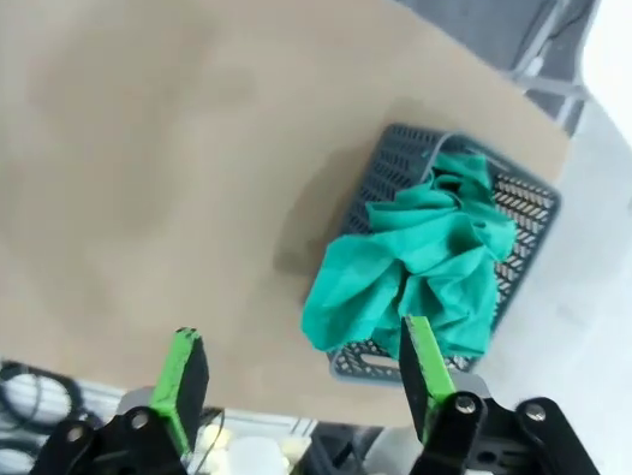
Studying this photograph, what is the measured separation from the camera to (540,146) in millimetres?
607

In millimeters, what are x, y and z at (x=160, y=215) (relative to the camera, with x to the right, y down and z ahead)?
(-174, -25, 469)

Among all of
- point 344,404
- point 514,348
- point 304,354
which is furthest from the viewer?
point 514,348

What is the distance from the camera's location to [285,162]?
493 mm

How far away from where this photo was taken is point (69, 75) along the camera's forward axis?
1.239 ft

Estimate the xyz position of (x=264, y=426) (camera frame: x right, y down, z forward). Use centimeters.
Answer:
(-10.4, 38.4, 82.9)

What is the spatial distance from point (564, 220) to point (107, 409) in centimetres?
177.7

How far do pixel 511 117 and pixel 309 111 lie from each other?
30.3 centimetres

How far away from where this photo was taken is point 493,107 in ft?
1.816

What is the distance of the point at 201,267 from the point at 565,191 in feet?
5.634

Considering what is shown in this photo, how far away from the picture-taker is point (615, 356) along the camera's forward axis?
1.290 m

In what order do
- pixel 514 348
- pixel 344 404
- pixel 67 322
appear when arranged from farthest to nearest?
1. pixel 514 348
2. pixel 344 404
3. pixel 67 322

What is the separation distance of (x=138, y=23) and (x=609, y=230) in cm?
171.5

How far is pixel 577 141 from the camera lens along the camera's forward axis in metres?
1.693

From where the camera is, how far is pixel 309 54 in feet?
1.484

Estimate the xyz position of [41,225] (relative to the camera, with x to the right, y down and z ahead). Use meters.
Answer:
(-0.309, -0.015, 0.425)

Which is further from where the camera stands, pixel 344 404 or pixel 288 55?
pixel 344 404

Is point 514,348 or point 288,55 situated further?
point 514,348

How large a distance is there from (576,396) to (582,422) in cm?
10.8

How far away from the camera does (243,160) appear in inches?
18.73

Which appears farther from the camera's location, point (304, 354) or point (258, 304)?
point (304, 354)

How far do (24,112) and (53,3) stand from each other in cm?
11.9

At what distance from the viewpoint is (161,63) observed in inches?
16.00
